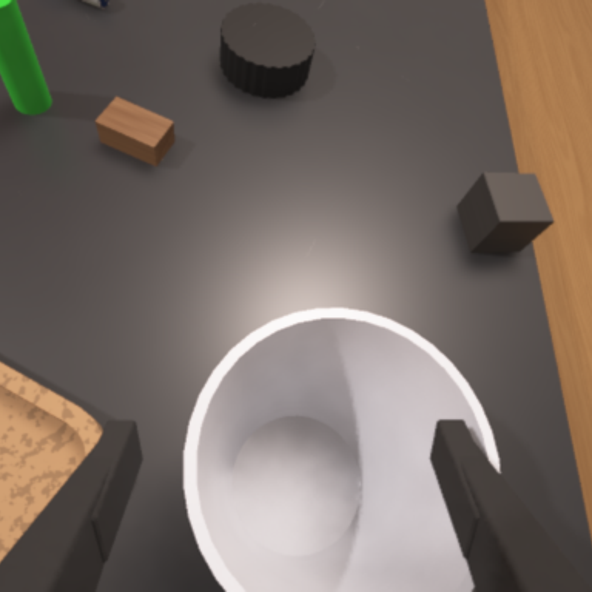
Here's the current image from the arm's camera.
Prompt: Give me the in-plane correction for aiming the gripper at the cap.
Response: left 1.2 centimetres; up 9.7 centimetres

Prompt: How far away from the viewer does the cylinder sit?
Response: 22.8 centimetres

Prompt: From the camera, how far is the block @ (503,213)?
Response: 24.7 centimetres

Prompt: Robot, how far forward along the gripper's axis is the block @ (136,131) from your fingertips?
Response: 16.1 centimetres

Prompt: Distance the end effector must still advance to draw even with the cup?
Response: 4.8 centimetres

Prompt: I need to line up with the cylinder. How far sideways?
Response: left 13.0 centimetres

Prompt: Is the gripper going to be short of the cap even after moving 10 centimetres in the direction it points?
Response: yes

